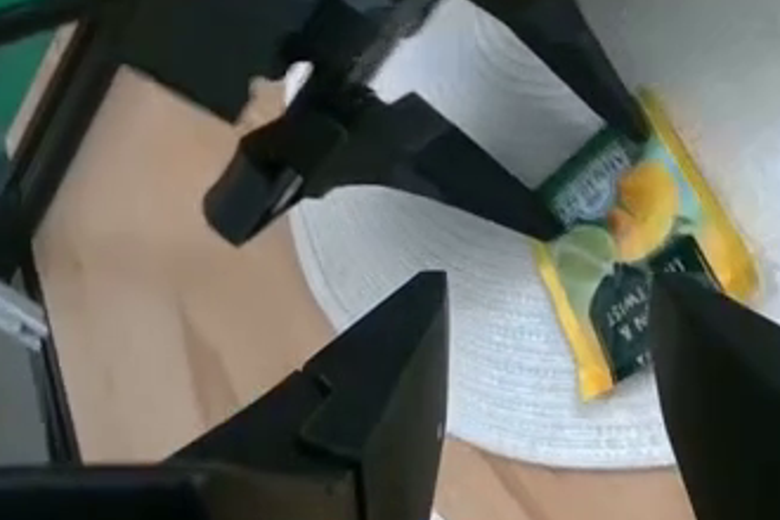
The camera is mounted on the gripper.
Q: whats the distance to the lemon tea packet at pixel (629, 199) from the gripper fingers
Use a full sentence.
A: The lemon tea packet at pixel (629, 199) lies roughly 13.2 centimeters from the fingertips.
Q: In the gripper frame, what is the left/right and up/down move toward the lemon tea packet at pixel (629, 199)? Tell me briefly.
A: It's 3.2 centimeters to the right and 3.6 centimeters down.
